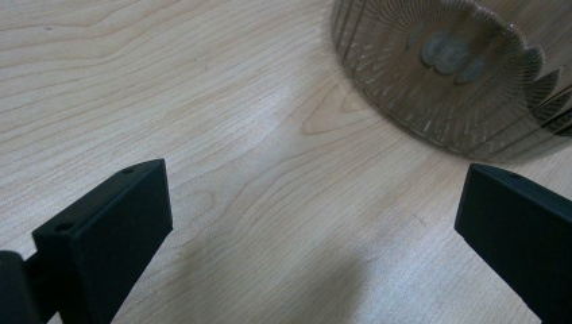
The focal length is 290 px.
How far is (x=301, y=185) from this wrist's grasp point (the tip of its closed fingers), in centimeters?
1.8

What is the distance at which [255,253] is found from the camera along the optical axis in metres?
0.113

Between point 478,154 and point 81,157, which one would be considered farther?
point 478,154

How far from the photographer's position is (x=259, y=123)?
5.64 inches

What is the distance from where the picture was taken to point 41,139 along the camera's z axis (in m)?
0.120

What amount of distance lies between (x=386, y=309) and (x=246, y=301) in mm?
53

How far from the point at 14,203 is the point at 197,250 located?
0.069 meters

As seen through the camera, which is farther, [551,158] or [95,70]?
[551,158]

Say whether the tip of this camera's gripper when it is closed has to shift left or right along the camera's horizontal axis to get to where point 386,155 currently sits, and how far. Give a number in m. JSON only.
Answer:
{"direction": "right", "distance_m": 0.041}

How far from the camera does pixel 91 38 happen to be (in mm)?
151

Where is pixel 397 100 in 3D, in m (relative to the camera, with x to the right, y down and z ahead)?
(0.057, -0.032, 0.150)

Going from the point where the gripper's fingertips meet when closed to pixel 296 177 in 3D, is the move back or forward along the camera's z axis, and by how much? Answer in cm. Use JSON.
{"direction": "forward", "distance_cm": 1.9}

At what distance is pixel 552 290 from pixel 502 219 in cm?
1.7

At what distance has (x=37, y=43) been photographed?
0.472ft

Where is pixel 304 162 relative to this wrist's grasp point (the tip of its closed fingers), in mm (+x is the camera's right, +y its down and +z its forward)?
(-1, -7, 23)

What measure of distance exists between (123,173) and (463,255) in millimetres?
136

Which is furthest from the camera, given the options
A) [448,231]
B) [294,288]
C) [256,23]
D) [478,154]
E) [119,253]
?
[256,23]

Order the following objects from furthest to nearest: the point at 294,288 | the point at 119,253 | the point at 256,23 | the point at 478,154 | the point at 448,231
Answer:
the point at 256,23
the point at 478,154
the point at 448,231
the point at 294,288
the point at 119,253

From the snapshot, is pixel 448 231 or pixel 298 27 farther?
pixel 298 27

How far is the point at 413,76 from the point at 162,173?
116mm

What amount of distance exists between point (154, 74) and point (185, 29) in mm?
39

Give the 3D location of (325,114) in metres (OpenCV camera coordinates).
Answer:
(0.021, -0.025, 0.154)

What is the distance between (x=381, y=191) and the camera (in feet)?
0.447

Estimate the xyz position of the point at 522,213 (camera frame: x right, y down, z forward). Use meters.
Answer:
(0.055, 0.012, 0.067)

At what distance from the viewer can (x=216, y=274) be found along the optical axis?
10.7cm

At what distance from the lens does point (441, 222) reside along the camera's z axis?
134 mm

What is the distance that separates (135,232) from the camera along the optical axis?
0.236ft
